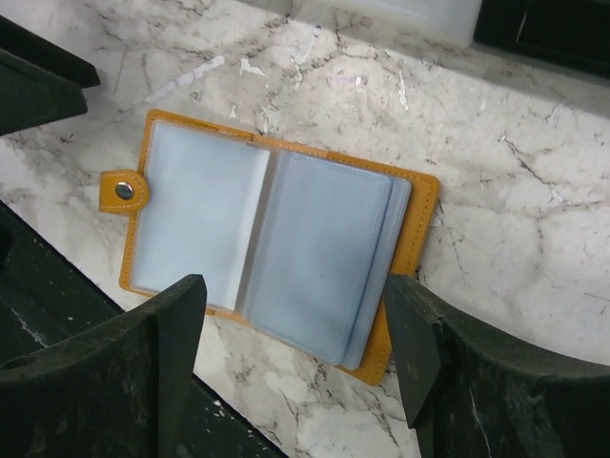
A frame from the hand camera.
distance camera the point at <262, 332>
21.9 cm
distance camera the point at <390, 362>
19.9 cm
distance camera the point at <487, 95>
17.8 cm
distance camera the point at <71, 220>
29.7 cm
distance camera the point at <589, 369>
6.1 cm
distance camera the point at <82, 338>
9.1 cm
